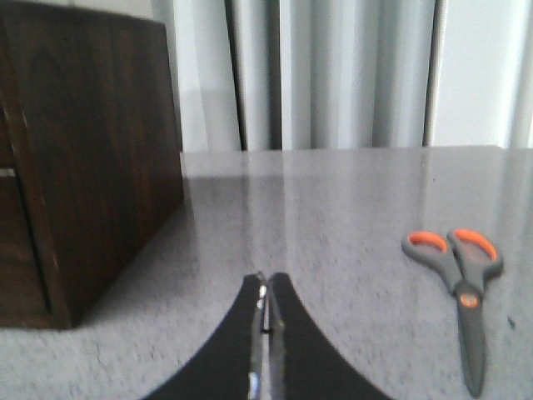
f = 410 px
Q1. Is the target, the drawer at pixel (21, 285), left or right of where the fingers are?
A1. left

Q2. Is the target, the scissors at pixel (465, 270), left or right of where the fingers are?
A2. right

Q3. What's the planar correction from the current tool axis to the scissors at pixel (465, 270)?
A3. 15.1 cm to the right and 9.6 cm down

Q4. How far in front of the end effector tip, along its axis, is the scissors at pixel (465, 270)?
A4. 17.2 cm

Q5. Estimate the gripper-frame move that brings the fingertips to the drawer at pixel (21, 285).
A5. 16.2 cm to the left, 8.2 cm down and 13.5 cm forward

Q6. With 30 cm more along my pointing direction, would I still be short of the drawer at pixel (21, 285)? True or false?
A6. false

